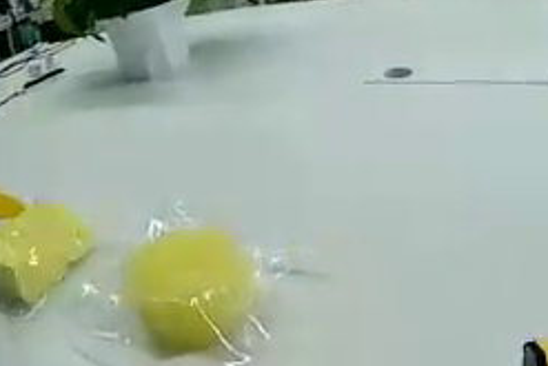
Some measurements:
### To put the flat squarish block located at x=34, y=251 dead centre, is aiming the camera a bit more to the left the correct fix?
yes

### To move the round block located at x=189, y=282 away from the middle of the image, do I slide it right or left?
left

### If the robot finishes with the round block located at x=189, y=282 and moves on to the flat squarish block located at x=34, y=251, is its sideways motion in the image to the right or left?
left

